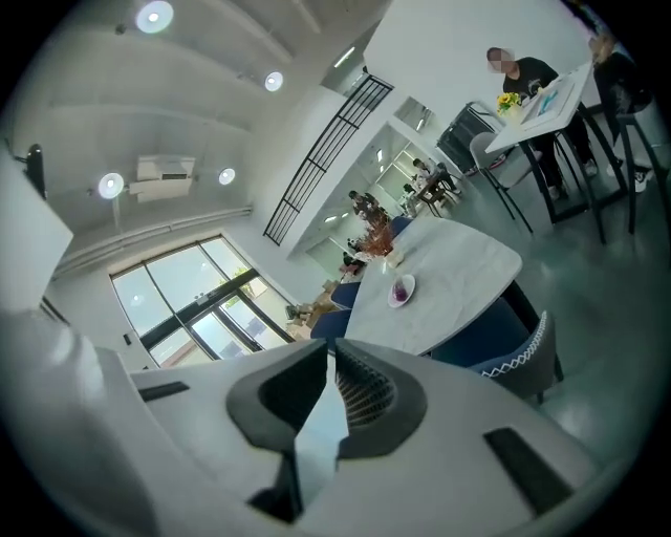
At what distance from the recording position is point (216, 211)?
449.7cm

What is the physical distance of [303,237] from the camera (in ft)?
17.650

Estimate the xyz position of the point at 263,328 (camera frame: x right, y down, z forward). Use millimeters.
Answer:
(-1881, 1700, 3827)

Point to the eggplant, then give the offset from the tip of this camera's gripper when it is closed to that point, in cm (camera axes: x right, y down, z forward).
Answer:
(398, 294), offset (22.4, 4.7, 40.5)

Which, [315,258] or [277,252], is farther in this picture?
[315,258]

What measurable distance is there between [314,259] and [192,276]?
13.896 ft

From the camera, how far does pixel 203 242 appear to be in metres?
4.170

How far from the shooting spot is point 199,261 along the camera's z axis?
371.4cm

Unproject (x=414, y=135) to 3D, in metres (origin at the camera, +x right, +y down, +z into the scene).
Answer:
(1.967, -3.178, 3.033)

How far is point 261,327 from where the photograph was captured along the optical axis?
3.810m

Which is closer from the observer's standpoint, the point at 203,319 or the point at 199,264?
the point at 203,319

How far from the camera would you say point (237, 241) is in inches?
185.44

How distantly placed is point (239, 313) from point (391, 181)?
7.924 meters

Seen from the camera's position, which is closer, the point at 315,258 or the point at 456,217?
the point at 456,217

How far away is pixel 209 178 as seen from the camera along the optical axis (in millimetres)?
3986

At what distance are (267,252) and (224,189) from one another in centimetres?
295.9

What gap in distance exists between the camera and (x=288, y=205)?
16.186ft

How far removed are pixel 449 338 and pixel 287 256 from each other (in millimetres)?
5642
